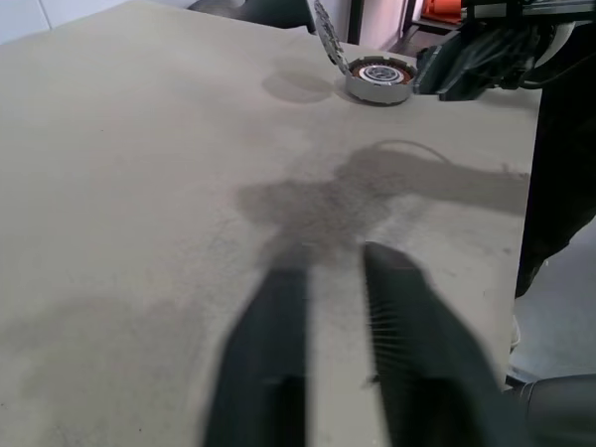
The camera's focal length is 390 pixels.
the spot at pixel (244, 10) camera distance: 90 centimetres
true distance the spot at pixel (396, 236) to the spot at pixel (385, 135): 15 centimetres
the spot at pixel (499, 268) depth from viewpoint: 29 centimetres
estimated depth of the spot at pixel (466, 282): 28 centimetres
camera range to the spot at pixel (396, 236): 31 centimetres
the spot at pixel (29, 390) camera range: 22 centimetres
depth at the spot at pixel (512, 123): 45 centimetres
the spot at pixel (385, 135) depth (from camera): 42 centimetres
